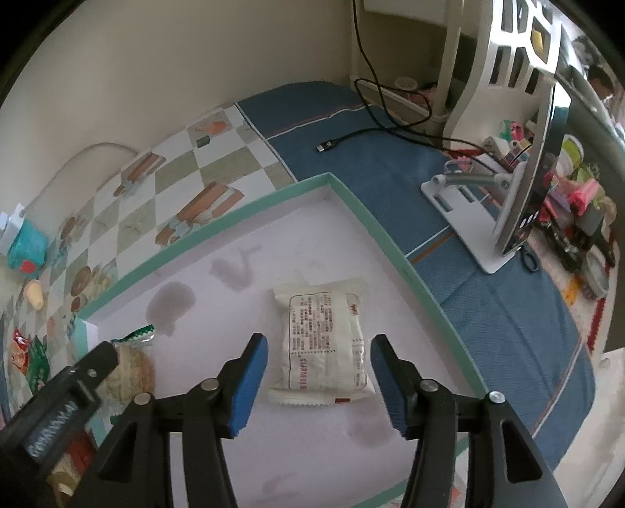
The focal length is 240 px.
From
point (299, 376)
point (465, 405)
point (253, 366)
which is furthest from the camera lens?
point (299, 376)

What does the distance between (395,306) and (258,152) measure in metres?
0.23

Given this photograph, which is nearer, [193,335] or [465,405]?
[465,405]

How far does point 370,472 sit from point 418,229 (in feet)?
0.66

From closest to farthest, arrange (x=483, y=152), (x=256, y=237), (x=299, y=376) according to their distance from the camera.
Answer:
(x=299, y=376), (x=256, y=237), (x=483, y=152)

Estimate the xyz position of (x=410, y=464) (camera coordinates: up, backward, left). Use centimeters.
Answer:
(-13.3, -12.1, -6.6)

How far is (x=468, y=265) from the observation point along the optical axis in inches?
7.21

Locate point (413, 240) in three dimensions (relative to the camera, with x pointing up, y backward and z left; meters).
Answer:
(0.030, -0.195, -0.084)

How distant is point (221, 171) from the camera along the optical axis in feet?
0.80

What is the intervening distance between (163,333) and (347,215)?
0.19 metres

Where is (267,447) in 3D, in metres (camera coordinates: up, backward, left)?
(-0.118, -0.132, 0.034)

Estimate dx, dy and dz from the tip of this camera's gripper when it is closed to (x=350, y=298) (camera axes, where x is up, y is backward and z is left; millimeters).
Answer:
(21, -32, -22)

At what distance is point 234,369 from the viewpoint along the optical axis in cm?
8.2

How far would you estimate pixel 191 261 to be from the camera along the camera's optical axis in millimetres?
192

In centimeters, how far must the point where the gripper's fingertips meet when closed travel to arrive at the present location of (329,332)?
1.7

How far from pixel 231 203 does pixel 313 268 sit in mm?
111

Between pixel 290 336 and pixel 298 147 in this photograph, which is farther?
pixel 298 147

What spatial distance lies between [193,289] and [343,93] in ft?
1.24

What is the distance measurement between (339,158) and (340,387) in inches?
8.82

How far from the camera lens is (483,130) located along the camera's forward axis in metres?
0.24

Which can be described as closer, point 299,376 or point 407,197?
point 299,376

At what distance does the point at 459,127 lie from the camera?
0.22 m

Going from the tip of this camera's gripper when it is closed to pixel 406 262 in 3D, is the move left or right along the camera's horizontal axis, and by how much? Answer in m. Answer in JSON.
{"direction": "right", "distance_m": 0.059}

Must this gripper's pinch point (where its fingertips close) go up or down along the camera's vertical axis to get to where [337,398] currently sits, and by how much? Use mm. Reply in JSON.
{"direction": "down", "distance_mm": 39}

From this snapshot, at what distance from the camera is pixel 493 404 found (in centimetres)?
5.8

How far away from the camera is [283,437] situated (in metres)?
0.14

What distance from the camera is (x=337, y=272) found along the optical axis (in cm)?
18.4
